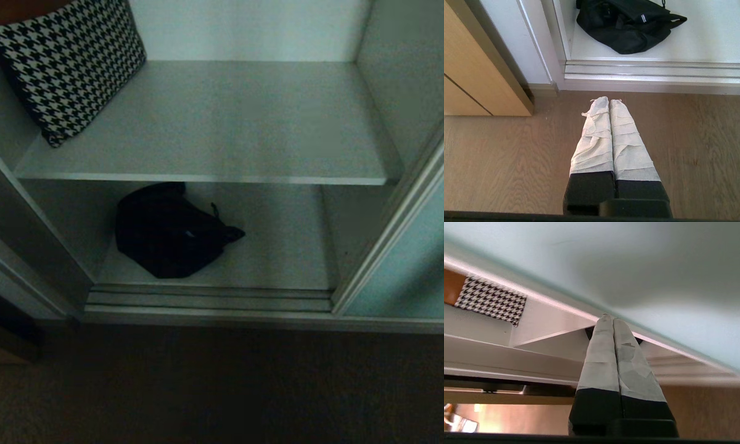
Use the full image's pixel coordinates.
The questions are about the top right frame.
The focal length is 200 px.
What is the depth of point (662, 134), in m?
0.735
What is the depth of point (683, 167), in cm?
68.4
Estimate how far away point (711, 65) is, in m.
0.761
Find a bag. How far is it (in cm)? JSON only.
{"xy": [627, 25], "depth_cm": 74.2}
